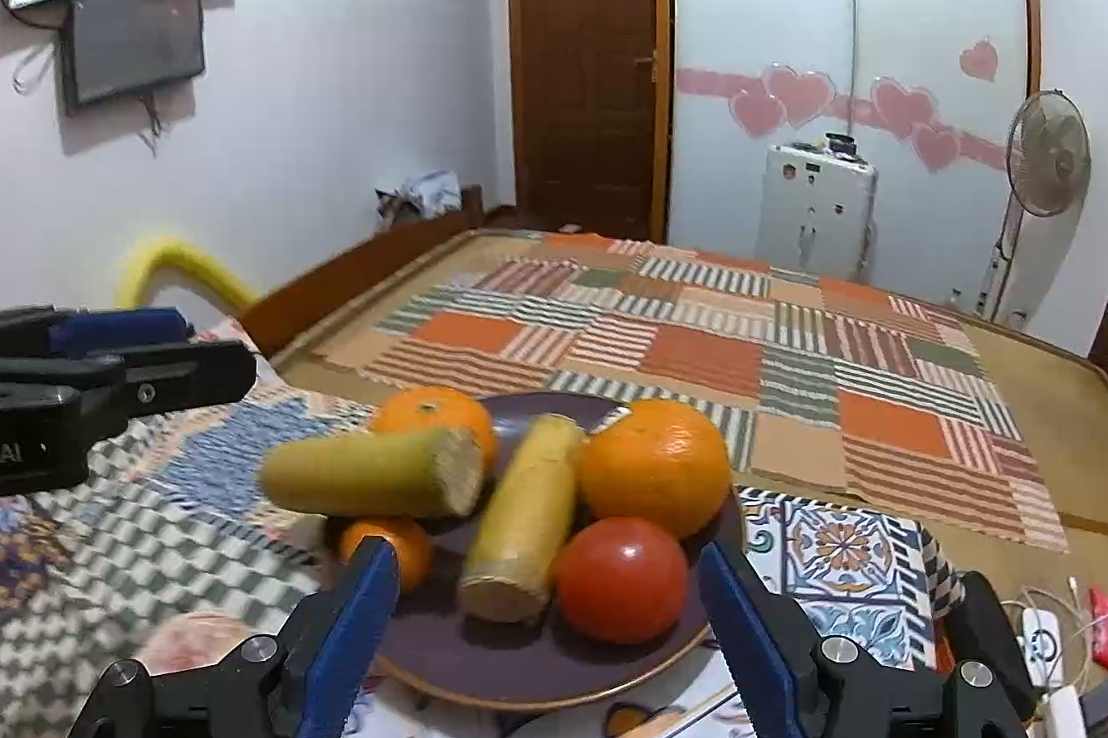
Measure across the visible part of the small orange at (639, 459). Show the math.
Real size ≈ 6.4 cm
Edge pixels: (585, 446), (730, 483)
Size in the image = sqrt((730 - 585)^2 + (483 - 446)^2) = 150 px
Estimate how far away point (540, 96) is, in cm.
233.3
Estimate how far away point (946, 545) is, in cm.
43.5
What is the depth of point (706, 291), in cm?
98.0
